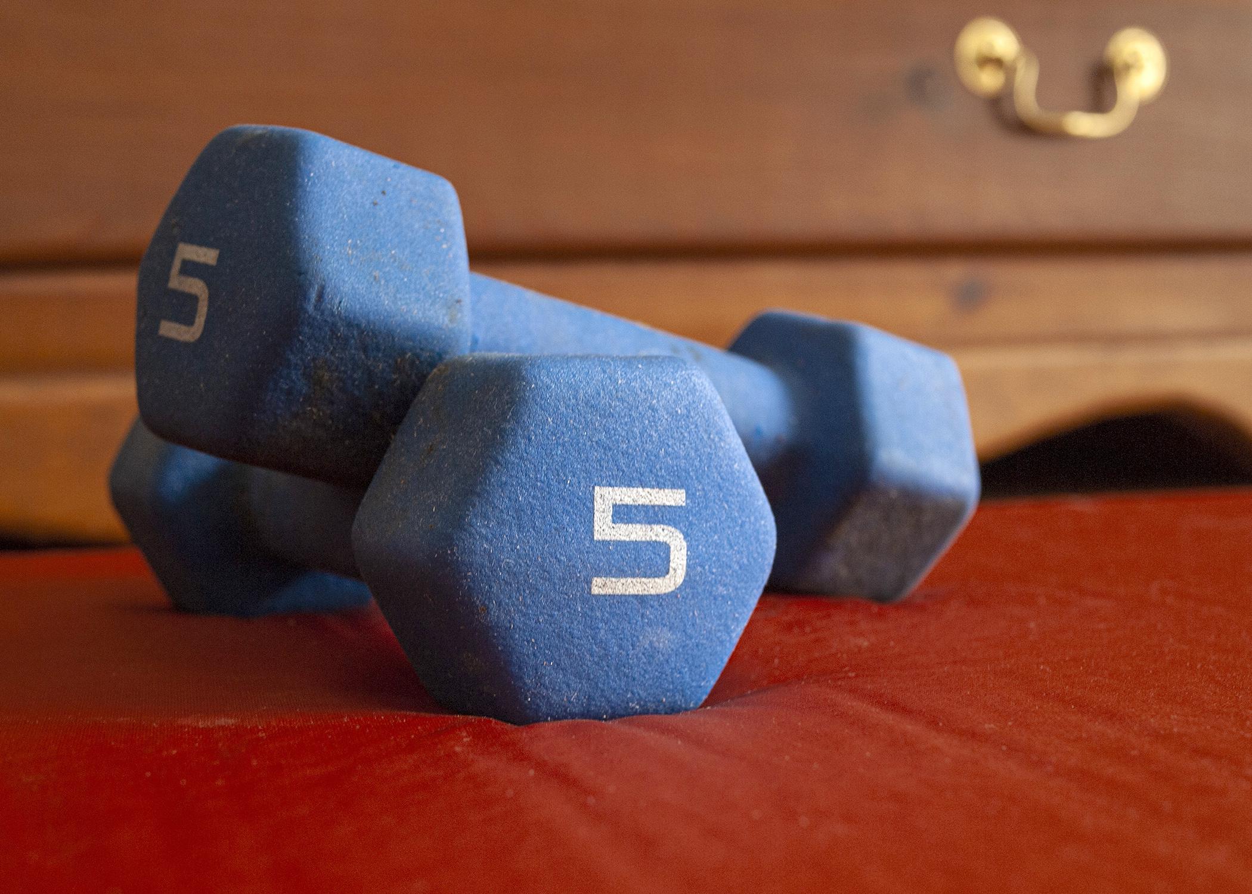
Query: distance between the blue dumbbell near column 393, row 295 and the hexagonal dumbbell end near column 567, row 535? Answer in a sentence.
Result: I get 63 mm.
Query: What's the distance from my viewpoint to the dumbbell handle near column 628, row 338? Answer in a sentence.
Result: The camera is 381 mm from the dumbbell handle near column 628, row 338.
Query: Depth to the blue dumbbell near column 393, row 295, please. Tell me briefly.
Result: 325 mm or so.
Query: Of the two, the brass drawer pull and the hexagonal dumbbell end near column 567, row 535, which is closest to the camera? Tell me briefly.
Result: Closer: the hexagonal dumbbell end
